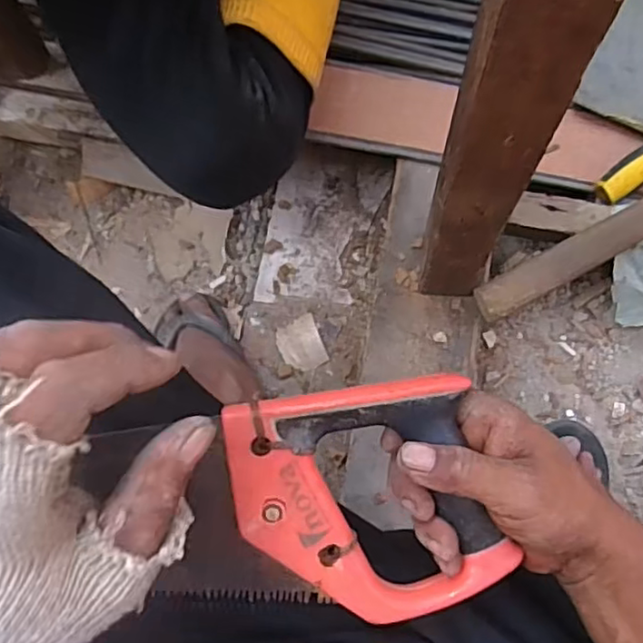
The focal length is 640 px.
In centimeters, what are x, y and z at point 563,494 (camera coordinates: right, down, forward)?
(12.1, 8.6, 30.6)

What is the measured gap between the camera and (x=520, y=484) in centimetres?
30.3

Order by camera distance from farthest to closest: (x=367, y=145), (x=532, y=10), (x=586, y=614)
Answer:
(x=367, y=145)
(x=586, y=614)
(x=532, y=10)

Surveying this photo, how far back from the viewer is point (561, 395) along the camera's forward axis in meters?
0.696

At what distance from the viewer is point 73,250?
0.833m

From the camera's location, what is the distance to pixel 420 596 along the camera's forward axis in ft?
1.091

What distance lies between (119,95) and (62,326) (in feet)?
1.270

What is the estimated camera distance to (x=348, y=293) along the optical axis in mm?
731

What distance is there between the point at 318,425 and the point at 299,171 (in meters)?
0.509

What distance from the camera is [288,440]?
1.061 ft

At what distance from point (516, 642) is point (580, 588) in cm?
6.2

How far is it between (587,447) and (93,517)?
553 mm

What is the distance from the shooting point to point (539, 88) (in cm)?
33.0

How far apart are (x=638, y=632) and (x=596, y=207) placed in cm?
43.6

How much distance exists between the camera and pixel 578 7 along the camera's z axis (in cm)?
28.1

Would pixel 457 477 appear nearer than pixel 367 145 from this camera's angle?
Yes

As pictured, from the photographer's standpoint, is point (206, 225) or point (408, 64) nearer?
point (408, 64)

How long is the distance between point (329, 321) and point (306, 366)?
5.8cm

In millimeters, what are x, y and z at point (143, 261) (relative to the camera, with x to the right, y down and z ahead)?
(-217, -73, 815)

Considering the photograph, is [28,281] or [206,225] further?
[206,225]

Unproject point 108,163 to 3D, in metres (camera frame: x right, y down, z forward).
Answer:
(-0.255, -0.189, 0.812)

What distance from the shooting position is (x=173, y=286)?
79.7 cm

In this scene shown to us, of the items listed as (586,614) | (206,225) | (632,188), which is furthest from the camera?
(206,225)
